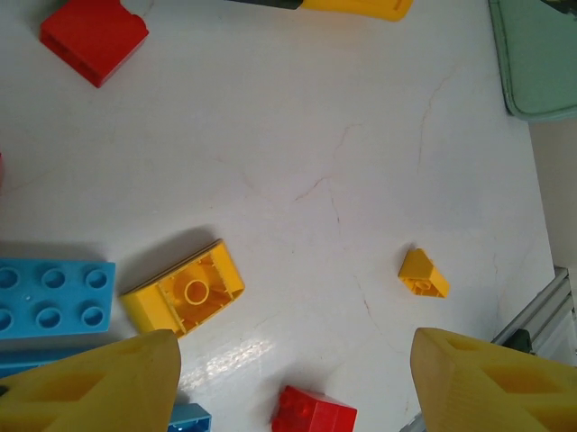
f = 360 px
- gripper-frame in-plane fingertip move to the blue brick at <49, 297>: 103 mm left; 23 mm down.
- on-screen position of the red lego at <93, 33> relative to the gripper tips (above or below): Above.
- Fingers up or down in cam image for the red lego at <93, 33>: Up.
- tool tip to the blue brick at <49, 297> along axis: 48 mm.
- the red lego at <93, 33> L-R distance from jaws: 97 mm left.
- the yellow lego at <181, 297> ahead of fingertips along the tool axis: 76 mm.
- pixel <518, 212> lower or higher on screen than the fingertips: Higher.
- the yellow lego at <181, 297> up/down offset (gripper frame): 45 mm down.
